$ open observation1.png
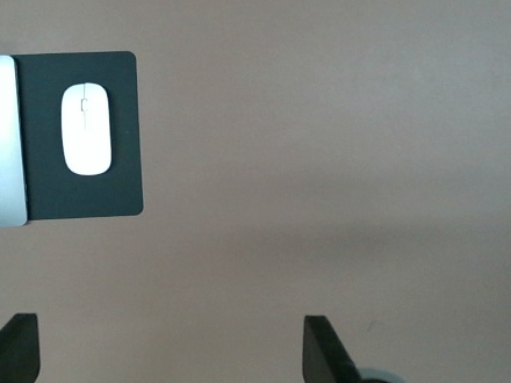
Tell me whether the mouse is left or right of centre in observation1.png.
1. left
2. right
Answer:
1
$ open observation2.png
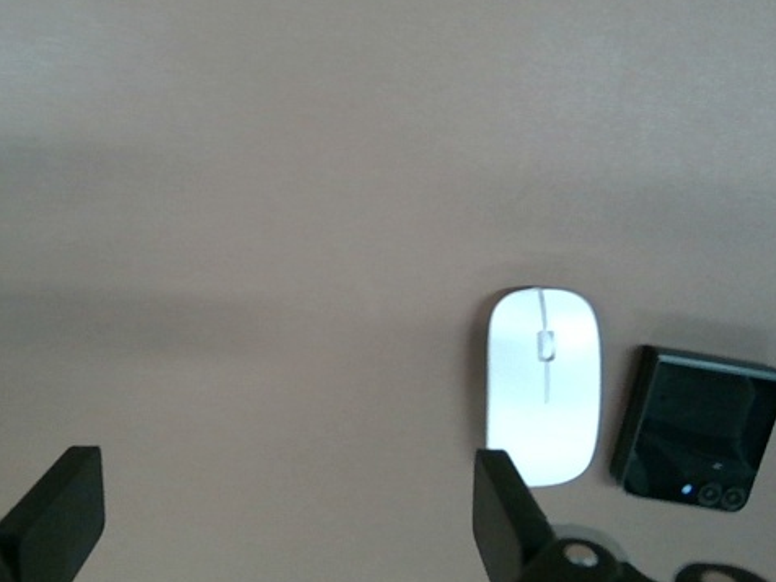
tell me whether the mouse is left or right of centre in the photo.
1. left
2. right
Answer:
2
